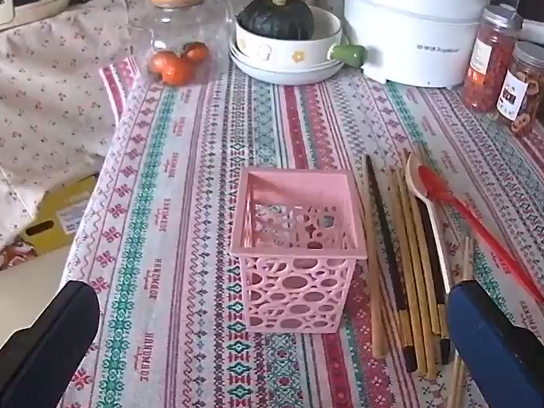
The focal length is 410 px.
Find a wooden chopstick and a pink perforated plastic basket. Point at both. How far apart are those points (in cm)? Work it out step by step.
Wooden chopstick: at (373, 180), depth ≈ 43.0 cm
Pink perforated plastic basket: at (301, 277), depth ≈ 24.7 cm
Difference in the image plane ≈ 10.2 cm
Depth difference = 43.0 - 24.7 = 18.3 cm
Straight-line distance = √(difference in the image plane² + depth difference²) = √(10.2² + 18.3²) = 21.0 cm
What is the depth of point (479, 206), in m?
0.401
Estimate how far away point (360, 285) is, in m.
0.328
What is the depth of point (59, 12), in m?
0.599
